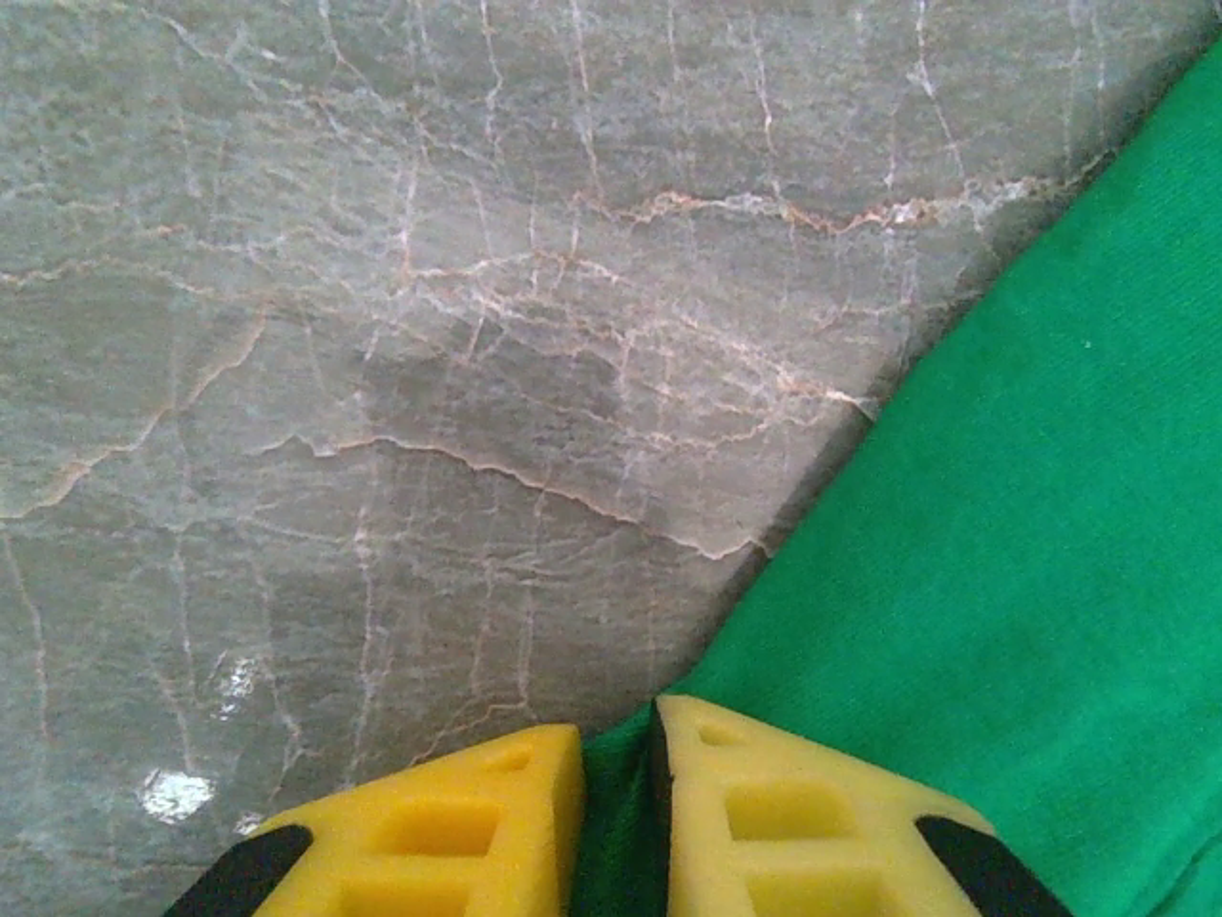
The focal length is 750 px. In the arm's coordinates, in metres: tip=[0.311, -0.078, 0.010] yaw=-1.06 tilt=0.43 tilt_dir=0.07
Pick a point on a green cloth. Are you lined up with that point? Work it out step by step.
Green cloth: at (986, 619)
Spot straight below the gripper: (611, 738)
Error right in the image ≈ 0.046 m
Error up in the image ≈ 0.014 m
Image right, in the arm's axes = (cos(yaw), sin(yaw)) = (cos(-1.06), sin(-1.06)) = (0.489, -0.872)
Image up, in the arm's axes = (-sin(yaw), cos(yaw)) = (0.872, 0.489)
Move = error right × image right + error up × image up = 0.046 × (0.489, -0.872) + 0.014 × (0.872, 0.489) = (0.035, -0.033) m
Target = tip + move = (0.311, -0.078) + (0.035, -0.033) = (0.346, -0.111) m
Distance to move = √(0.035² + (-0.033)²) = 0.048 m
Lined up (within 0.02 m)? 0.048 ≥ 0.02, so no
